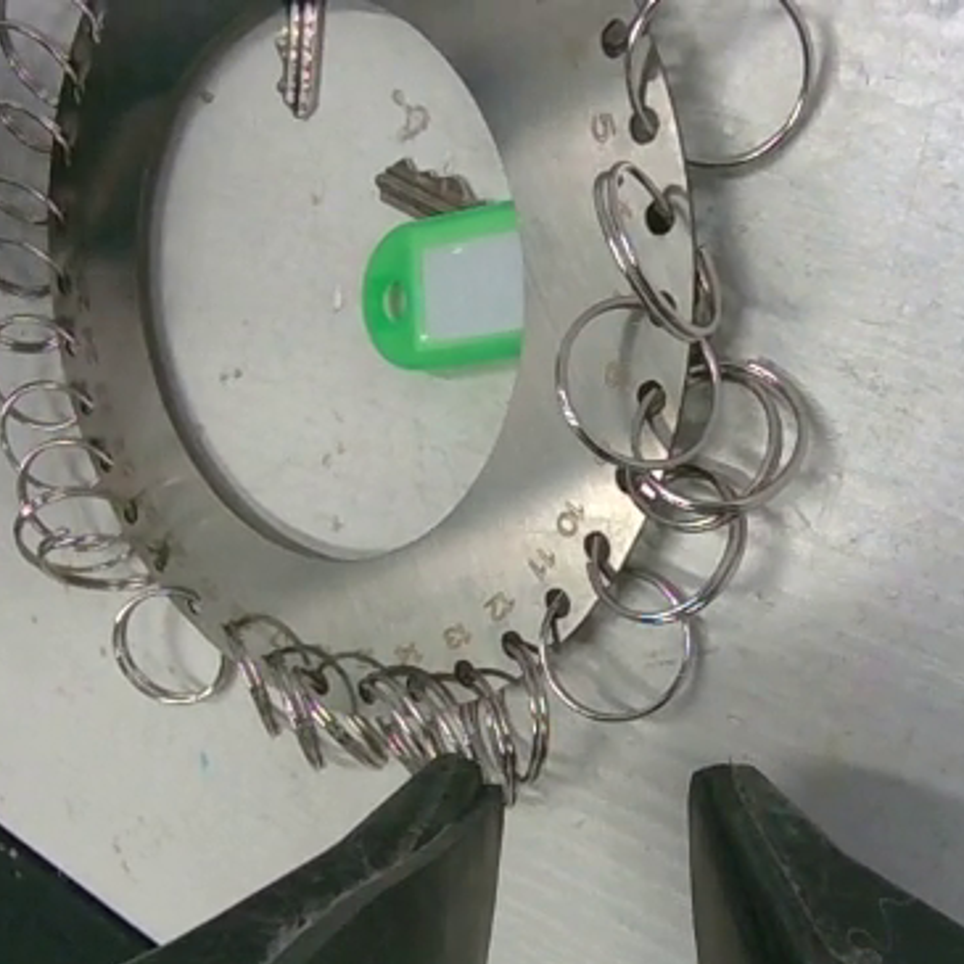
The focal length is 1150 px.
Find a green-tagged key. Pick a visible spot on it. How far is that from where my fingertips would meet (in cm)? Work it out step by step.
Where the fingertips would meet: at (589, 772), depth ≈ 14.9 cm
Green-tagged key: at (445, 275), depth ≈ 16.9 cm
Forward = object depth − fingertip depth = 16.9 − 14.9 = 2.0 cm
Right of the fingertips ≈ -2.2 cm
Down from the fingertips ≈ -7.1 cm
Total distance = √(forward² + right² + down²) = √(2.0² + (-2.2)² + (-7.1)²) = 7.7 cm
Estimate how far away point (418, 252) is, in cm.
17.1
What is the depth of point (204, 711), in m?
0.228
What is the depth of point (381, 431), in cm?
18.9
